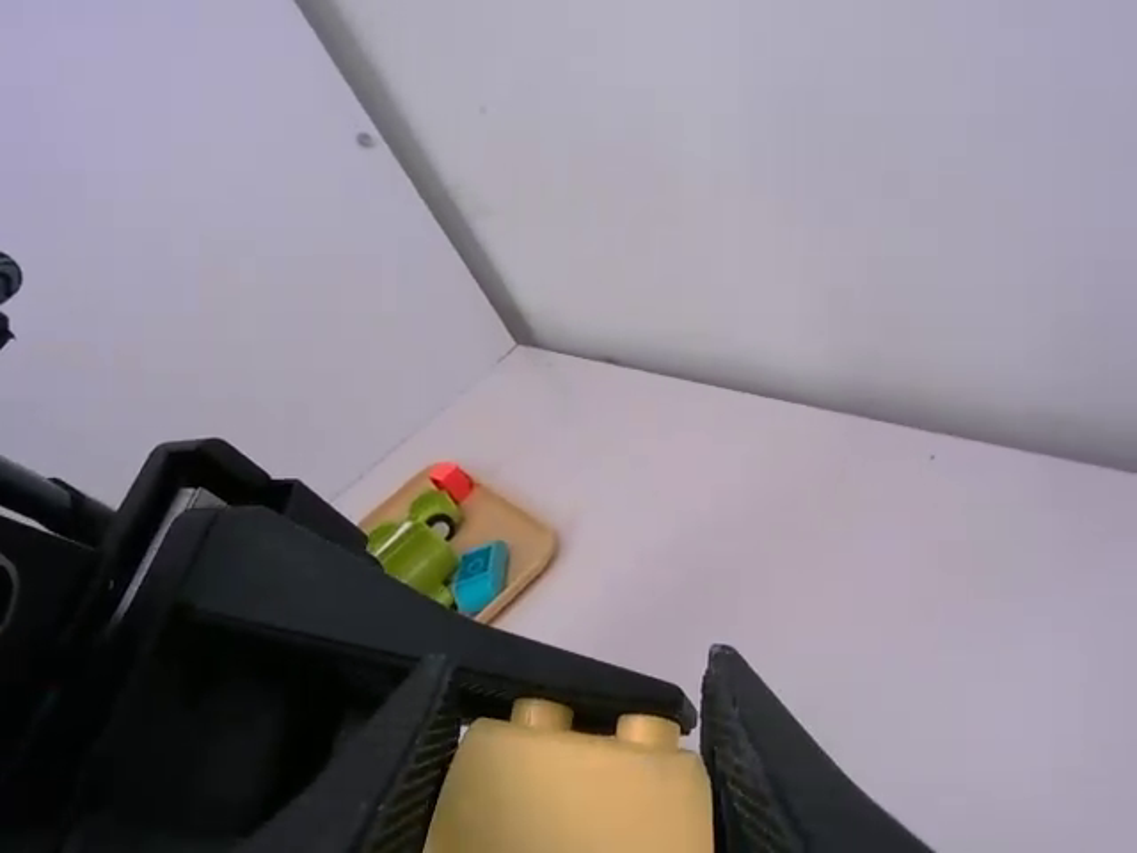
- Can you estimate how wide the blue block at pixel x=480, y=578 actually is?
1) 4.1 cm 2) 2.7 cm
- 1
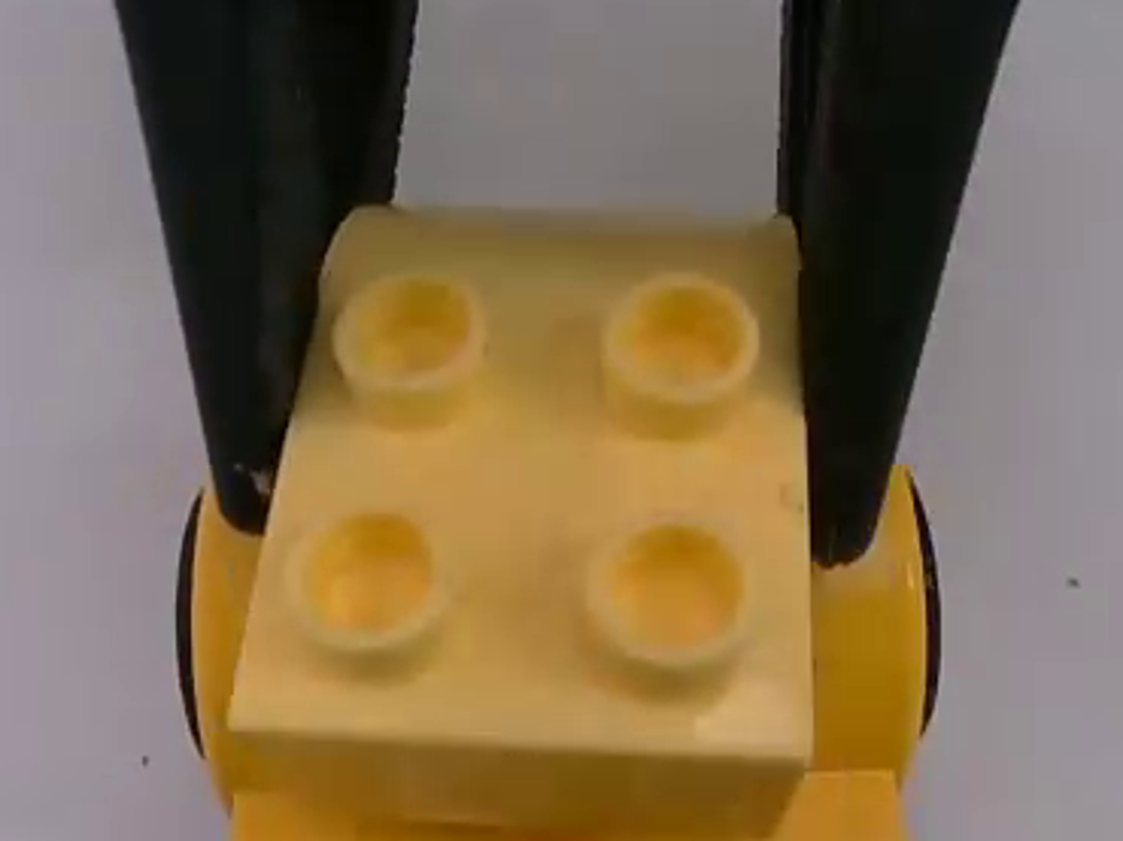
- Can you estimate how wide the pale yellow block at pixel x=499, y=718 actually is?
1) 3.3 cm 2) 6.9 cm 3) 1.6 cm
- 1
